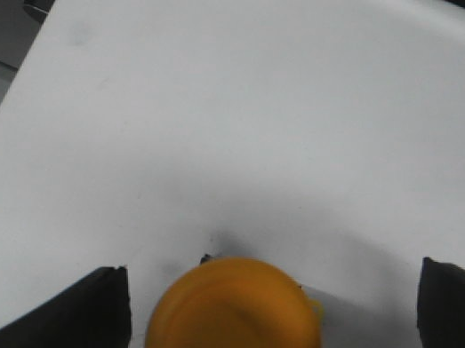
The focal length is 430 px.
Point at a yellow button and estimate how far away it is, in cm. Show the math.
Position in the image: (232, 345)
Endpoints: (146, 341), (320, 341)
Size in pixels = 320 − 146 = 174 px
Physical size ≈ 3.8 cm
Depth = focal length × physical size ÷ size in pixels = 430 × 3.8 ÷ 174 = 9.4 cm
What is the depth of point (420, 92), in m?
0.185
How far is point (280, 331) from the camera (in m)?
0.094
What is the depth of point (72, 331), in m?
0.082
